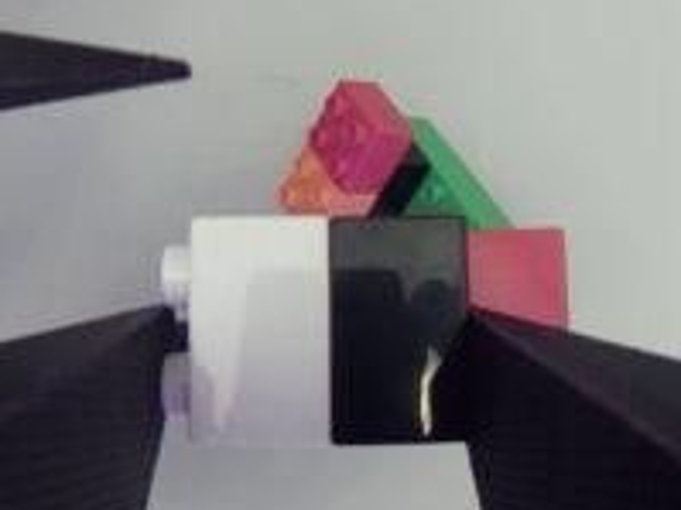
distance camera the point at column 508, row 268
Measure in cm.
15.4 centimetres

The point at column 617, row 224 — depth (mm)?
296 millimetres

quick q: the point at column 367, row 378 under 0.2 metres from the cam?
Yes

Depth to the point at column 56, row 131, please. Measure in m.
0.484 metres

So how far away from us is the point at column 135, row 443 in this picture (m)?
0.118 metres

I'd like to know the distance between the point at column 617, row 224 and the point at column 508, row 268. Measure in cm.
16.2 centimetres

